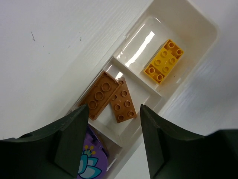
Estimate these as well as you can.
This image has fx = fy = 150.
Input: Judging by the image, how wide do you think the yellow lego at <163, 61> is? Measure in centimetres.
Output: ~3.3 cm
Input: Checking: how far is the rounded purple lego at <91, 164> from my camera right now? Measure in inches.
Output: ~6.6 in
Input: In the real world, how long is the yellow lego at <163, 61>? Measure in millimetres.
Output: ~60 mm
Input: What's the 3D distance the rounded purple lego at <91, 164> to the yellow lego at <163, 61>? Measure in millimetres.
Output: ~166 mm
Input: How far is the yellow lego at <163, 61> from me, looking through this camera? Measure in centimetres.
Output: ~21.3 cm
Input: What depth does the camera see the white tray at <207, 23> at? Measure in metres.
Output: ~0.182 m
